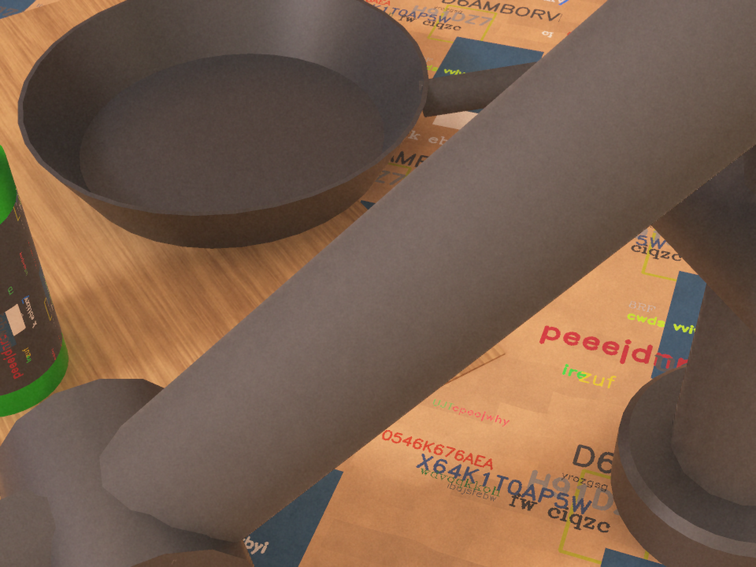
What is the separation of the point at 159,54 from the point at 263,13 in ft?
0.242

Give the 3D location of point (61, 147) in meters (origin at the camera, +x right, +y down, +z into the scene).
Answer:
(-0.187, -0.080, 0.679)

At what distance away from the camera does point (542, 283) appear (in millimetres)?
349

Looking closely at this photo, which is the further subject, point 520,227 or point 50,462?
point 50,462

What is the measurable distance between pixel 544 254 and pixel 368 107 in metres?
0.400

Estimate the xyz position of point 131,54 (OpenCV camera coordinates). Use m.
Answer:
(-0.160, -0.149, 0.748)

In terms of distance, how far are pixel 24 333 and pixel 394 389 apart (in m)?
0.236

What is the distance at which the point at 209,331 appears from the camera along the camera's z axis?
23.39 inches

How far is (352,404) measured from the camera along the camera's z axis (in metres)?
0.371

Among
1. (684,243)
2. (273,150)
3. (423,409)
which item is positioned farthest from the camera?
(273,150)

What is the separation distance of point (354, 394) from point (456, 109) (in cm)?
33.8

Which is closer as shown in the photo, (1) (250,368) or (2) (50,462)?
(1) (250,368)

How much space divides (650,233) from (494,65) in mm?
185

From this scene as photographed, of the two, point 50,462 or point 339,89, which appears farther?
point 339,89

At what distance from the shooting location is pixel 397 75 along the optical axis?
2.329 ft

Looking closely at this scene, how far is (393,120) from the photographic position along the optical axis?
698mm

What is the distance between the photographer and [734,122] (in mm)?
320

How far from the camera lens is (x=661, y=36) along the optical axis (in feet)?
1.039

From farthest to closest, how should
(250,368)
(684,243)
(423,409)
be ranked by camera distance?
(423,409), (684,243), (250,368)

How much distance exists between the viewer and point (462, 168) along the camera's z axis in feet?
1.136

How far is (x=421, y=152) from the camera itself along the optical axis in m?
0.699

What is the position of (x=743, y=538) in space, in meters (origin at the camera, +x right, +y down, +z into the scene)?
(0.145, 0.101, 0.458)

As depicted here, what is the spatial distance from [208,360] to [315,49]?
0.406 metres
